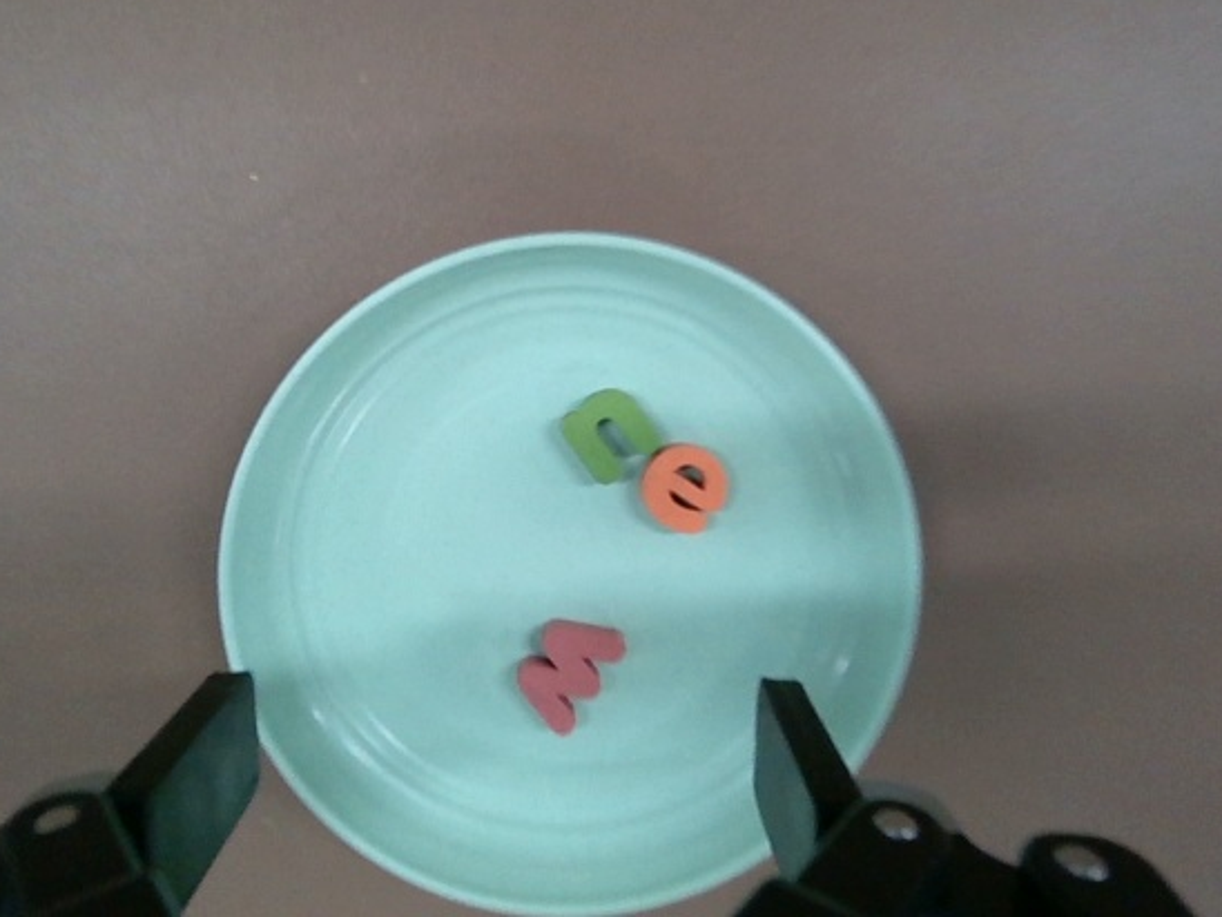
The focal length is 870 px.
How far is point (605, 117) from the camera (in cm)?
25.8
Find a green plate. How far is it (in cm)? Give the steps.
Position in the image: (364, 516)
Opposite edges: (317, 812), (819, 334)
Size in the image = sqrt((819 - 317)^2 + (812 - 334)^2) = 693 px
Real size: about 19.8 cm
Depth = focal length * real size / size in the image = 870 * 19.8 / 693 = 24.9 cm
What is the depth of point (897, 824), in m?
0.103
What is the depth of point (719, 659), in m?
0.267
